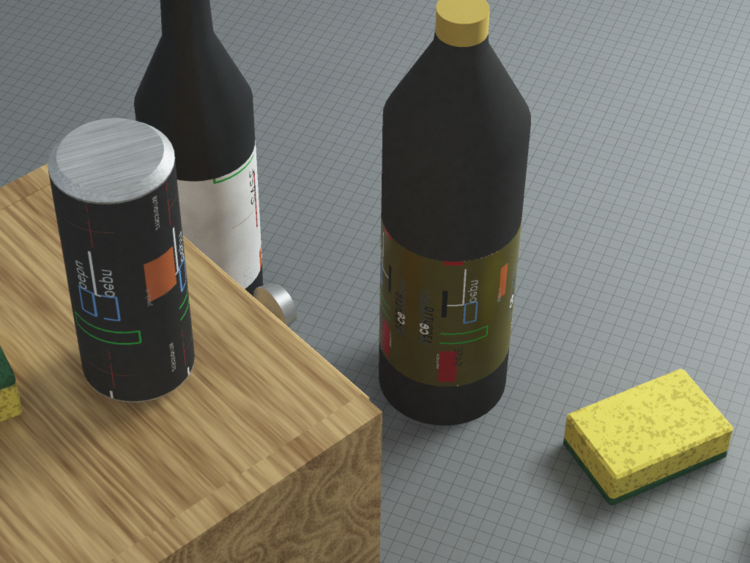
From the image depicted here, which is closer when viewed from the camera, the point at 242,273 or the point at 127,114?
the point at 242,273

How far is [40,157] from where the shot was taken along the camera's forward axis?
1.318 metres

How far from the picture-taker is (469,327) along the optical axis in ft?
3.492

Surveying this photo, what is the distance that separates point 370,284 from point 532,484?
0.210m

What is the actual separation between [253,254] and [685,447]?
1.041 feet

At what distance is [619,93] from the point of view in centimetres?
138.0

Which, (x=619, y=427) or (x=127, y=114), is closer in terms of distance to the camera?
(x=619, y=427)

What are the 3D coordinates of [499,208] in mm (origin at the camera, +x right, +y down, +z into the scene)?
(74, -43, 1001)

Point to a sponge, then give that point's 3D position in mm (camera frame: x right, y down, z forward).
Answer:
(647, 436), at (176, 100, 1086)

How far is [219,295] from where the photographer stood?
2.737ft

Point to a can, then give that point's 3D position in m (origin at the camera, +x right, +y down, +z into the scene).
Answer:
(124, 257), at (-0.106, -0.010, 0.713)

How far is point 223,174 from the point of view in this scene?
3.541 ft

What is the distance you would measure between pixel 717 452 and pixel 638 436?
0.058 metres

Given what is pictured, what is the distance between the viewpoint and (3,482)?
0.751m

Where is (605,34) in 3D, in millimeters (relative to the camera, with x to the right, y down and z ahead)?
(197, -211, 1436)

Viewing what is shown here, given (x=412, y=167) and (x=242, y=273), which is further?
(x=242, y=273)

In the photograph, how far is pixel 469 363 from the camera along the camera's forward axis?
1090 millimetres

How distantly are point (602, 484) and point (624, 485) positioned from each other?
1.6cm

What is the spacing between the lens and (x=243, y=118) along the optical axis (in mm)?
1065
